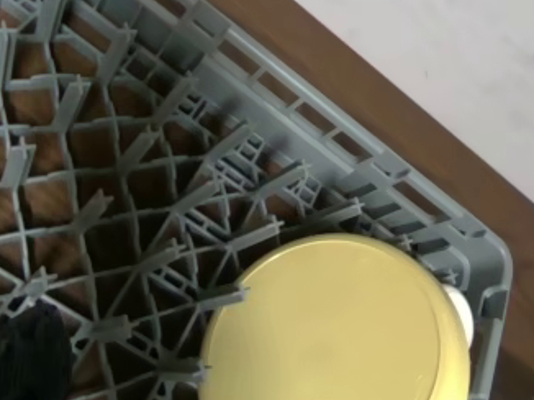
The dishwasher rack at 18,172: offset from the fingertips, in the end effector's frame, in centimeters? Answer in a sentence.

Go 19.3 cm to the left, 10.7 cm down and 24.4 cm forward.

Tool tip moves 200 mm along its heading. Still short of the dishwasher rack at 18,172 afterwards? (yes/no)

Yes.

